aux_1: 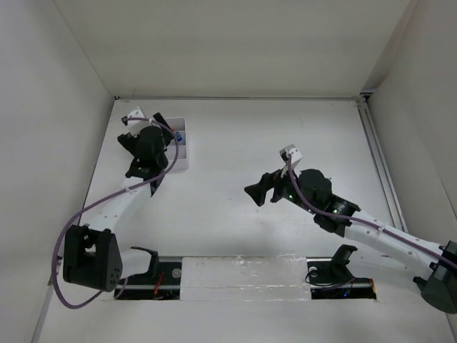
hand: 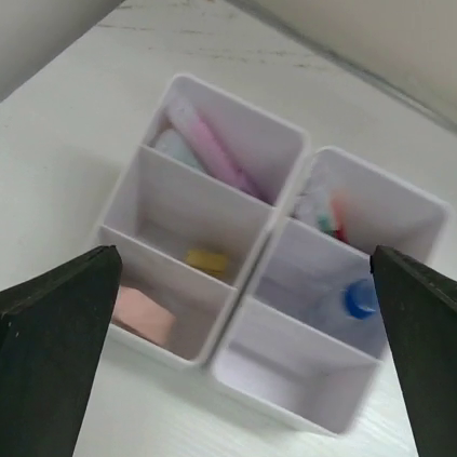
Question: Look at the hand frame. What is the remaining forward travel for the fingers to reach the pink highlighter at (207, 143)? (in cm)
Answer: Approx. 13.4 centimetres

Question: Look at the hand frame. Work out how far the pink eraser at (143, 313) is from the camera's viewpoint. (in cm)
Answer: Approx. 27.1 centimetres

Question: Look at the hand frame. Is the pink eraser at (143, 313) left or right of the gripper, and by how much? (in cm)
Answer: Left by 7.1 centimetres

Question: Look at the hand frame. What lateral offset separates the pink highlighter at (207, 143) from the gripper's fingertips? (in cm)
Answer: Left by 3.1 centimetres

